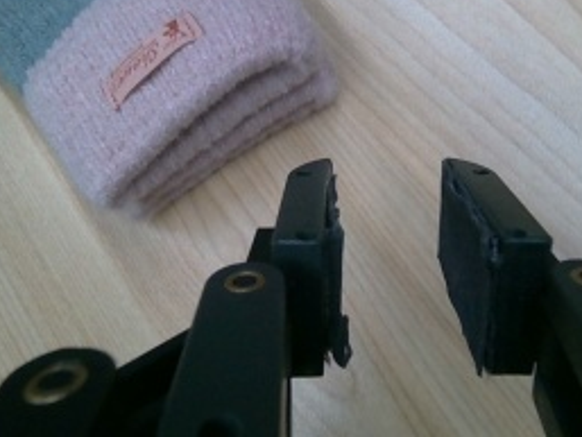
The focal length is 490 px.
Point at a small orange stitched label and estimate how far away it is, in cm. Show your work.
Position in the image: (150, 62)
Edge pixels: (107, 96), (193, 19)
Span in pixels = √((193 - 107)² + (96 - 19)²) = 115 px
Physical span ≈ 3.1 cm
Depth = focal length · physical span / span in pixels = 490 · 3.1 / 115 = 13.2 cm
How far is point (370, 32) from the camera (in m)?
0.17
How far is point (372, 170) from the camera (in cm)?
15.4
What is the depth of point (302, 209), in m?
0.08
